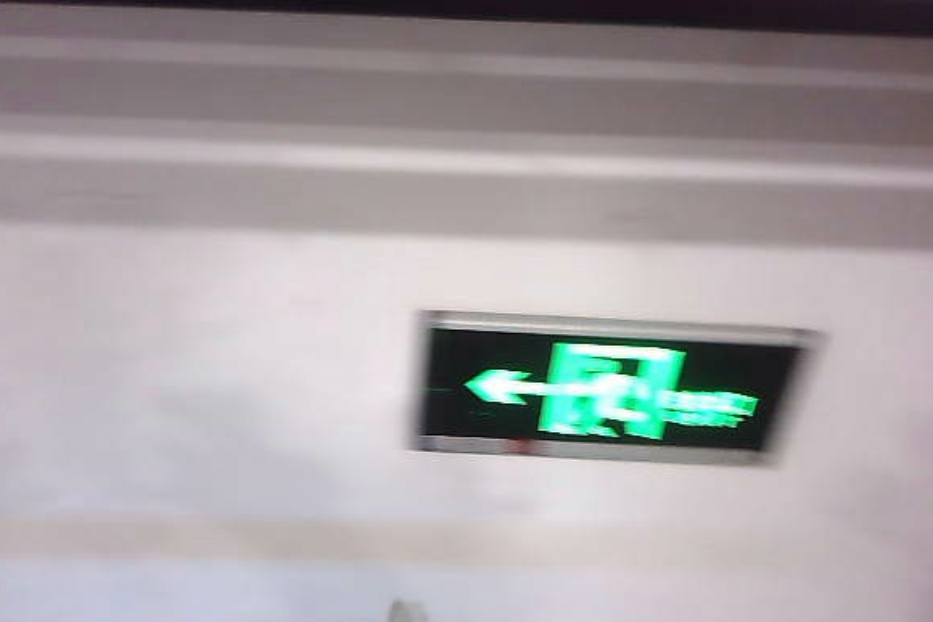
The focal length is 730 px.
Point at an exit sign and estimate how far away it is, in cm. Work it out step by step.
Pixel: (517, 384)
Endpoints: (425, 380), (786, 397)
Apparent span = √((786 − 425)² + (397 − 380)²) = 361 px
Real span ≈ 36.7 cm
Depth = focal length × real span / apparent span = 730 × 36.7 / 361 = 74.2 cm
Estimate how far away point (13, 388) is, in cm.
72.5
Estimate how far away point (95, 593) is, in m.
0.853
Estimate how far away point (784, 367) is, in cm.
72.8
